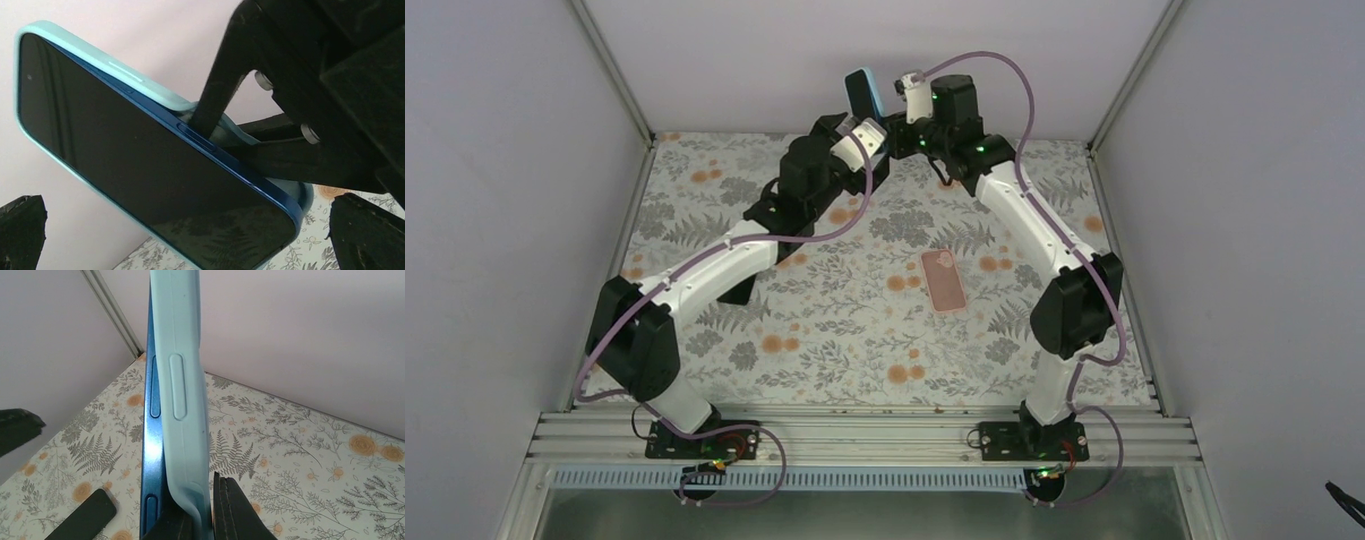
Prompt: how far ahead of the gripper tips is the phone at <142, 158> along its axis
(Unit: cm) Just the number.
Response: 3.8

Prompt: Exercise: find the lateral displacement from the fingertips to the phone at <142, 158>. (Unit: cm)
Response: 1.9 to the left

